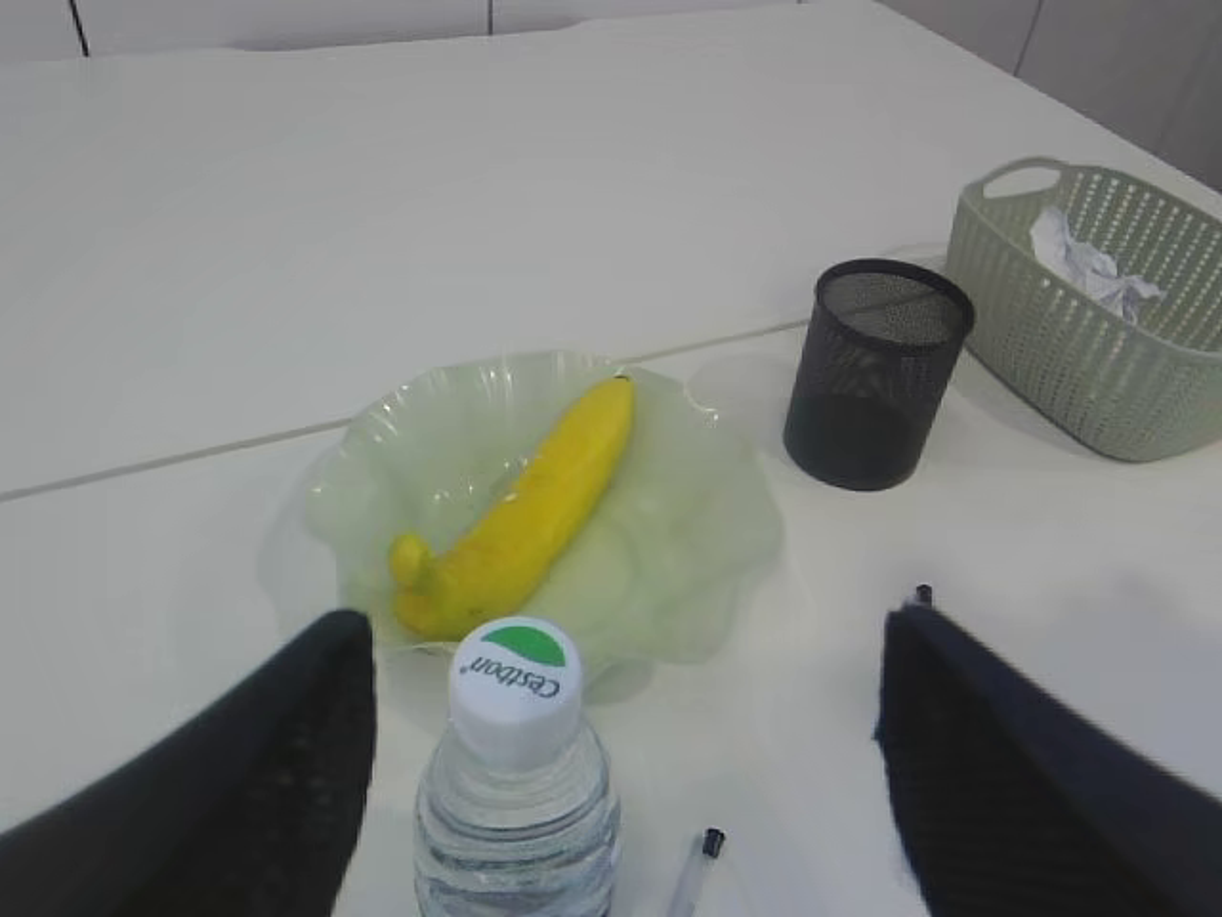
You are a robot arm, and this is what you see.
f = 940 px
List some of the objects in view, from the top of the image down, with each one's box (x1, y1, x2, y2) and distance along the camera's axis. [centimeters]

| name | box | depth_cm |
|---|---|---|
| gray plastic basket | [947, 159, 1222, 462] | 51.1 |
| white crumpled tissue | [1029, 206, 1165, 325] | 59.3 |
| black mesh pen holder | [785, 260, 974, 491] | 46.1 |
| pale green bowl | [306, 352, 781, 674] | 47.3 |
| yellow banana | [390, 376, 634, 640] | 41.1 |
| clear plastic water bottle | [416, 617, 621, 917] | 23.2 |
| pen | [666, 827, 726, 917] | 36.7 |

